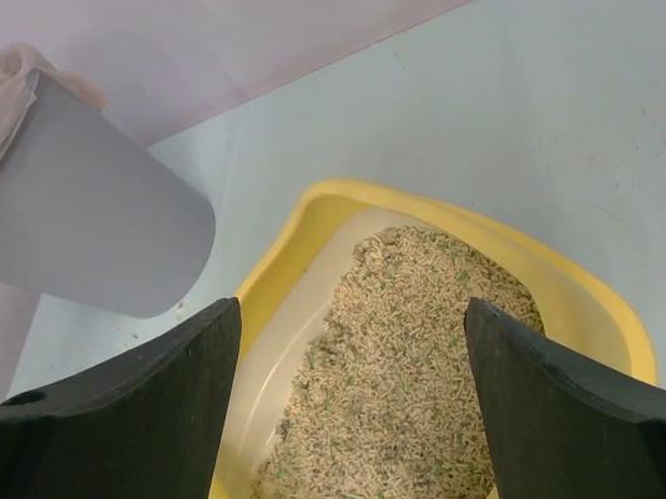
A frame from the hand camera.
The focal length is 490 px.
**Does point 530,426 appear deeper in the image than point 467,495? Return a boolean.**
false

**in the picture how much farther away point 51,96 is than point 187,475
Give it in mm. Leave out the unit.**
390

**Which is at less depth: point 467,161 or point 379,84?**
point 467,161

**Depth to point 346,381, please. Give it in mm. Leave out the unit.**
433

